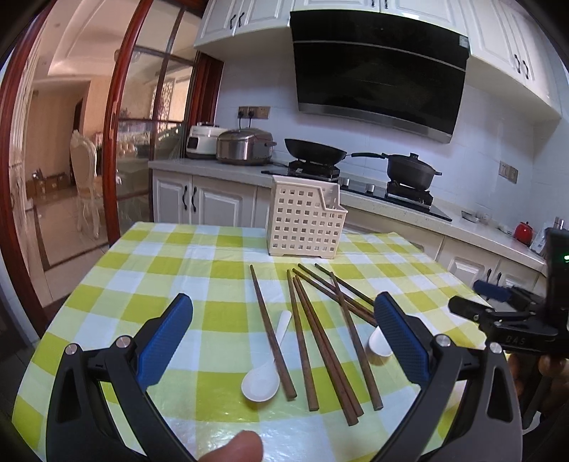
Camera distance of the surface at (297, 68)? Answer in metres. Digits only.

0.946

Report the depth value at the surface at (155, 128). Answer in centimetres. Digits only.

119.4

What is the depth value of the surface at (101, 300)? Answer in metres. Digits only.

0.221

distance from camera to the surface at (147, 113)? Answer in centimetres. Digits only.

108.5

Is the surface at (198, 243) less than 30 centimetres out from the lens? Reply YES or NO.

NO

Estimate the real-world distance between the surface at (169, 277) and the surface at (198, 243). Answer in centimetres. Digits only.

13.3

